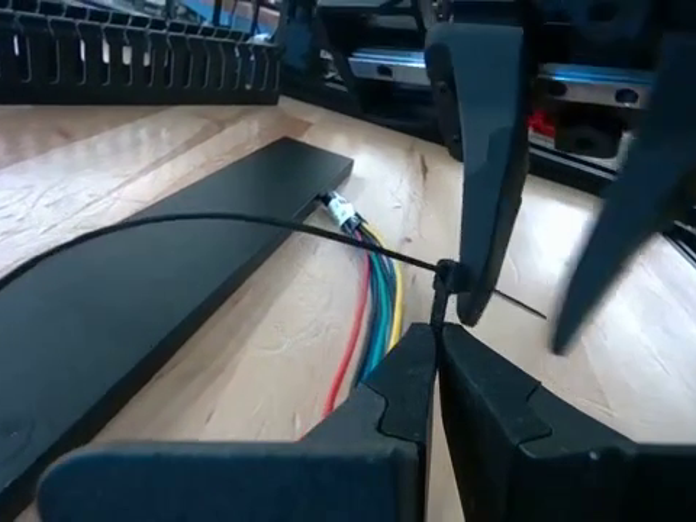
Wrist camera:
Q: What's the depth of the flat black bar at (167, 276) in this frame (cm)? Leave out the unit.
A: 16.7
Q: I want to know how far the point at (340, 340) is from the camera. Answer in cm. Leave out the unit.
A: 16.8
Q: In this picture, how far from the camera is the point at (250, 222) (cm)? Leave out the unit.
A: 21.0
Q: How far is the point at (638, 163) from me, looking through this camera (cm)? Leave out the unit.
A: 10.6
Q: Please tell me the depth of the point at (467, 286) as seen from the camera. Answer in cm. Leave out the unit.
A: 11.7
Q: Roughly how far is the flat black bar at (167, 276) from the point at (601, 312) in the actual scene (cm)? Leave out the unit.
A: 20.6
